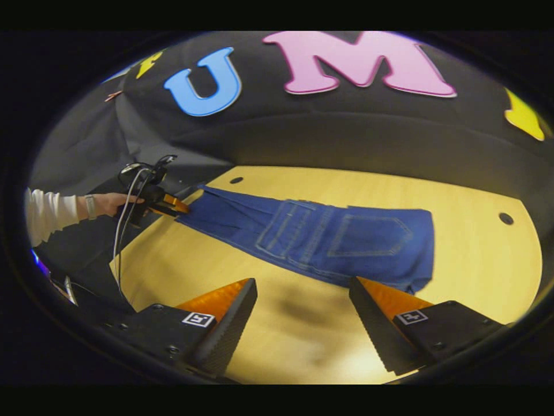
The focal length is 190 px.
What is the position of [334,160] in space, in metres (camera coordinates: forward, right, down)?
(0.528, 0.174, -0.167)

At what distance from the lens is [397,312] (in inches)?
2.87

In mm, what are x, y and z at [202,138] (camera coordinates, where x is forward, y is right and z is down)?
(682, -319, -328)

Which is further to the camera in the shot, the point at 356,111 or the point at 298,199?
the point at 298,199

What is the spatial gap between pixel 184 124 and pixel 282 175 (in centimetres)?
48.6

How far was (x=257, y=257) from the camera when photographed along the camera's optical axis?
0.361 meters

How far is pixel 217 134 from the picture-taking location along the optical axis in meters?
0.648

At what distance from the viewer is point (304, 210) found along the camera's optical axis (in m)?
0.413

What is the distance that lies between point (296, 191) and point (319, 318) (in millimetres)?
386

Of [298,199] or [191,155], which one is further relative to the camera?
[191,155]

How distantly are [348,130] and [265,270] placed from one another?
1.382ft

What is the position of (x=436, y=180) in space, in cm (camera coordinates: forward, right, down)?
(37.2, 44.5, -9.4)

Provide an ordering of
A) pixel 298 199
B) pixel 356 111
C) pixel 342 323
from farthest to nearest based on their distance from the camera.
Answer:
pixel 298 199 > pixel 356 111 > pixel 342 323

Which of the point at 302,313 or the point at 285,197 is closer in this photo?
the point at 302,313

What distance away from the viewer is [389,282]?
222 mm

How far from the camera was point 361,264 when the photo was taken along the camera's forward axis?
10.67 inches

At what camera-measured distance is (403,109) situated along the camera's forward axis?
27.6 centimetres

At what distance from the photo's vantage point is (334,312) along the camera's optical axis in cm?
22.7

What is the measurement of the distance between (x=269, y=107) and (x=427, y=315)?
571 millimetres

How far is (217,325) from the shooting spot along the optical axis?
0.251ft

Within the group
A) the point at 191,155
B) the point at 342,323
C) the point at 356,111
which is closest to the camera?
the point at 342,323

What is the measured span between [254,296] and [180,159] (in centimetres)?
88.9

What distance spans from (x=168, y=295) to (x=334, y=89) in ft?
2.157
